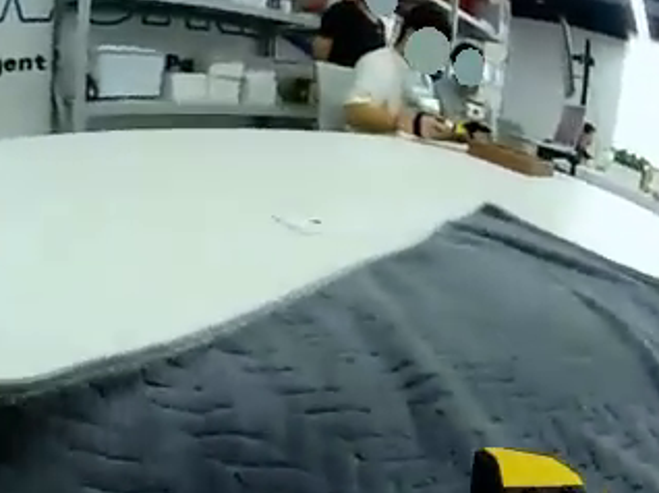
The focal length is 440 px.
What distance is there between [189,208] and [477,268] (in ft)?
0.97

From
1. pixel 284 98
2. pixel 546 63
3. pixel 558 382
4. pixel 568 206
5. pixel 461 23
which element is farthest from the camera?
pixel 546 63

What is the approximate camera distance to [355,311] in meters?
0.28

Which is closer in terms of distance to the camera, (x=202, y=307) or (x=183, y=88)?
(x=202, y=307)

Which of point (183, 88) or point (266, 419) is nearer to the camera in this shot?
point (266, 419)

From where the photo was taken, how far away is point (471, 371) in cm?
24.4

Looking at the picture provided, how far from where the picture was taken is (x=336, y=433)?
0.18 m

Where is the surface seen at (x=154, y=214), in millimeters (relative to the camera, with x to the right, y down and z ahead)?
(-169, -32, 401)

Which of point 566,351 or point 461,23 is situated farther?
point 461,23

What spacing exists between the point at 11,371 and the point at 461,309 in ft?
0.96

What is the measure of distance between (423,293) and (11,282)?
0.976 ft

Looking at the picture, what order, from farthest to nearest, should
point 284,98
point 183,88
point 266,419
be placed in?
point 284,98
point 183,88
point 266,419

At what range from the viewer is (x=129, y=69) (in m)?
1.96

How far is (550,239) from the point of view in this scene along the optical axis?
0.56 m

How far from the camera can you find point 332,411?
19.1cm

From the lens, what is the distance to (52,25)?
184.6 centimetres

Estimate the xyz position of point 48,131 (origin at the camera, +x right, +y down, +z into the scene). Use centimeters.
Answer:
(-154.8, -68.6, 205.3)

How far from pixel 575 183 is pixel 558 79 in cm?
454.7

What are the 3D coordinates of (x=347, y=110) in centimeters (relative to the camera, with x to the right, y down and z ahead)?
(9.1, -56.0, 177.7)

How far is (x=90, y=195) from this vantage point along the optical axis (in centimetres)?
42.3

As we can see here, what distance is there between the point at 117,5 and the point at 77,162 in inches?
83.16

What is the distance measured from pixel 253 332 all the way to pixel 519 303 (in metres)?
0.24

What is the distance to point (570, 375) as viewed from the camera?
260mm
